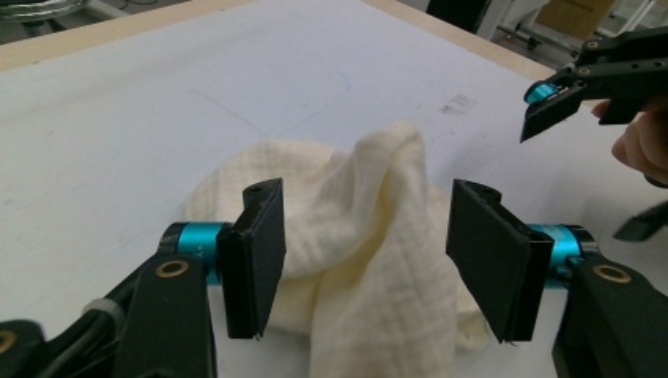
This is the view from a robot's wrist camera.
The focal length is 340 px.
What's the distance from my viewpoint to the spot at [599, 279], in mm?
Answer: approximately 62 millimetres
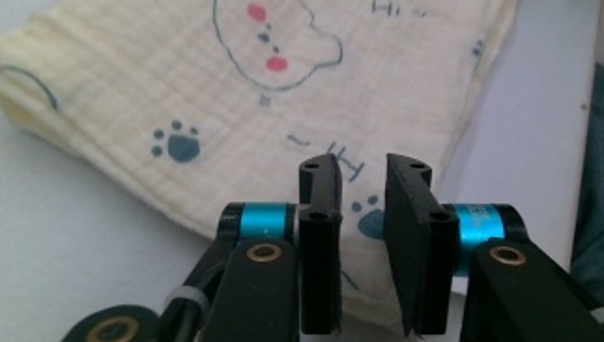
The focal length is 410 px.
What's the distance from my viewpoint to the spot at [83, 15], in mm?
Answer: approximately 141 millimetres
